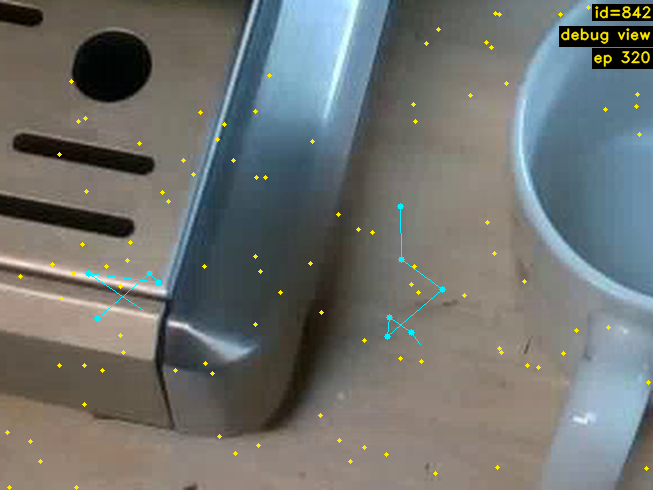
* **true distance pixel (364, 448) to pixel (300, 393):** 2 cm.
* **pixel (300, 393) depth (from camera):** 37 cm.
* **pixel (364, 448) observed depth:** 36 cm.
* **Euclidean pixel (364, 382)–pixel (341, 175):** 6 cm.
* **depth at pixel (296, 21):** 34 cm.
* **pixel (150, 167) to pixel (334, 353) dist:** 7 cm.
